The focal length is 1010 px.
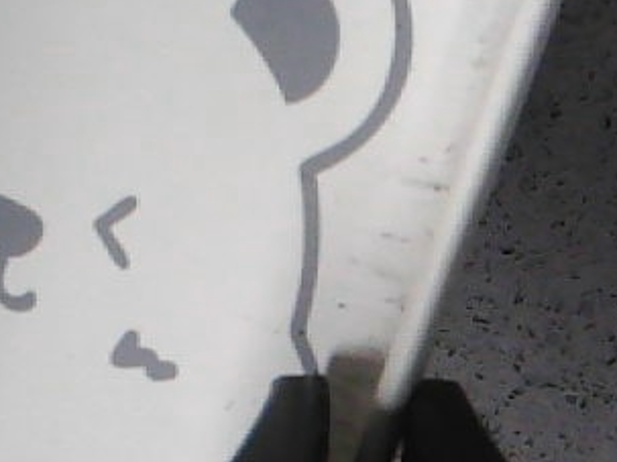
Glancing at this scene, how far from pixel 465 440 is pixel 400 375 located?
0.045 feet

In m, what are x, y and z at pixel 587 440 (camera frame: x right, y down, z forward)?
(0.064, 0.048, 0.229)

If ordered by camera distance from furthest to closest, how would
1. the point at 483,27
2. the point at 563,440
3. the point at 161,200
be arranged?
1. the point at 563,440
2. the point at 161,200
3. the point at 483,27

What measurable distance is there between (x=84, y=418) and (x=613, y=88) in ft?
0.502

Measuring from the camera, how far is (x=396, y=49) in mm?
121

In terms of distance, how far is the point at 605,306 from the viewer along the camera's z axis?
0.761 feet

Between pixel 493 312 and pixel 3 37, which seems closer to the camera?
pixel 3 37

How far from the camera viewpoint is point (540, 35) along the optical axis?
0.359ft

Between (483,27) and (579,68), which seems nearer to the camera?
(483,27)

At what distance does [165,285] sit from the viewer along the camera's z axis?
0.137 m

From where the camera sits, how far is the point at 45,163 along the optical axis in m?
0.145

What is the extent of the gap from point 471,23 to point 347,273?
34 mm

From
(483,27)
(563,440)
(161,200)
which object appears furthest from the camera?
(563,440)

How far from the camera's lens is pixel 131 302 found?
0.140 meters

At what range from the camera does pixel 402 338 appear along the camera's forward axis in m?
0.111

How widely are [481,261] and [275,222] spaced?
124mm

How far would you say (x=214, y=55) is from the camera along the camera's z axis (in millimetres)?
132

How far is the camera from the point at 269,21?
0.129 meters

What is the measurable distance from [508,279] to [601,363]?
29 mm

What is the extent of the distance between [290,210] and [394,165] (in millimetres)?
15

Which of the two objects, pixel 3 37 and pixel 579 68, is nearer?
pixel 3 37

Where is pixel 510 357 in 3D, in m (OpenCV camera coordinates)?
(0.048, 0.030, 0.238)

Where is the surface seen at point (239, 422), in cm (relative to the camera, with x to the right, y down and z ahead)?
(-0.9, 2.5, 13.4)
